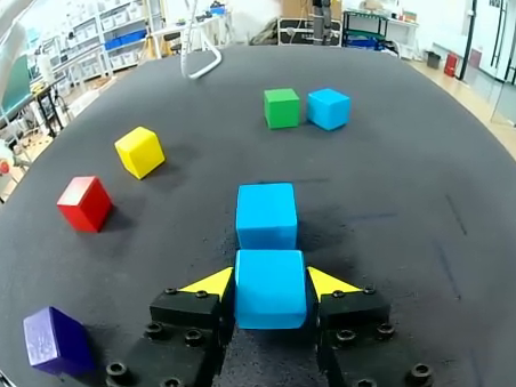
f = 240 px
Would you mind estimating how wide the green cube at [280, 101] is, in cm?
About 3.3 cm
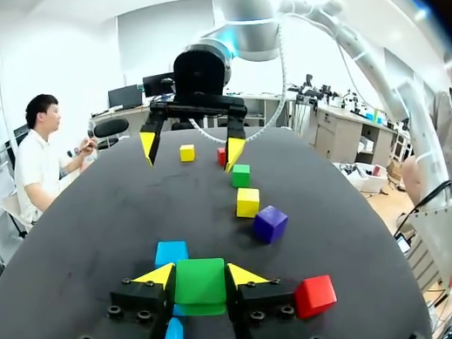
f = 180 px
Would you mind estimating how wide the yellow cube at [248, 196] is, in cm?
About 3.0 cm
